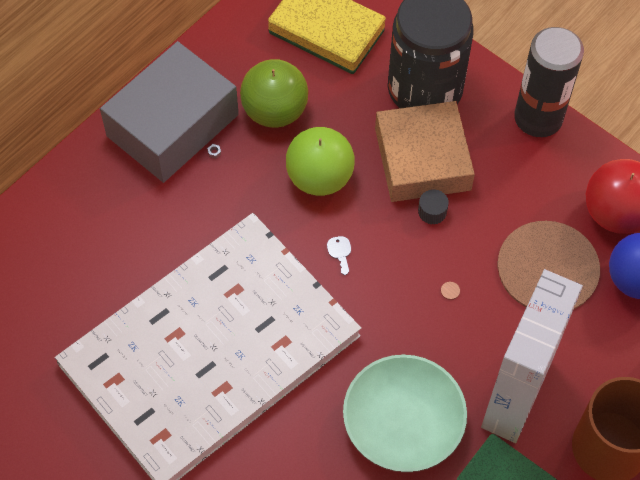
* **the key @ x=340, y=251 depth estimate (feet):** 5
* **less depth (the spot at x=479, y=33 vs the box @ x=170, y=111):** box @ x=170, y=111
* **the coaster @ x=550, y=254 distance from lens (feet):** 5
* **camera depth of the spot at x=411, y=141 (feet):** 5
